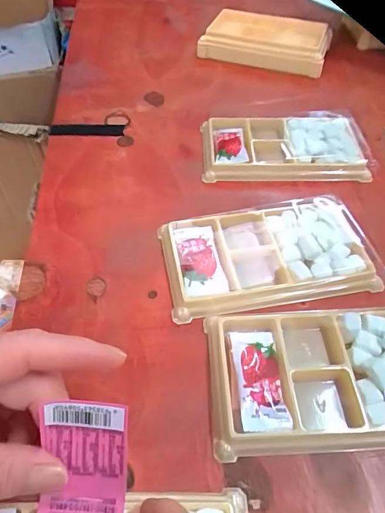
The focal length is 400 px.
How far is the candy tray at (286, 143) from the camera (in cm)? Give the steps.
Opposite edges: (202, 148), (367, 147)
Physical size ≈ 14.4 cm
Size in the image = √((367 − 202)² + (148 − 147)²) = 165 px
Depth = focal length × physical size ÷ size in the image = 400 × 14.4 ÷ 165 = 34.9 cm
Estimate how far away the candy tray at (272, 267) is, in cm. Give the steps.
Opposite edges: (167, 281), (373, 247)
Physical size ≈ 14.1 cm
Size in the image = √((373 − 167)² + (281 − 247)²) = 209 px
Depth = focal length × physical size ÷ size in the image = 400 × 14.1 ÷ 209 = 27.0 cm
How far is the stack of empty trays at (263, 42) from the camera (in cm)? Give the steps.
Opposite edges: (205, 30), (327, 52)
Physical size ≈ 14.3 cm
Size in the image = √((327 − 205)² + (52 − 30)²) = 124 px
Depth = focal length × physical size ÷ size in the image = 400 × 14.3 ÷ 124 = 46.1 cm
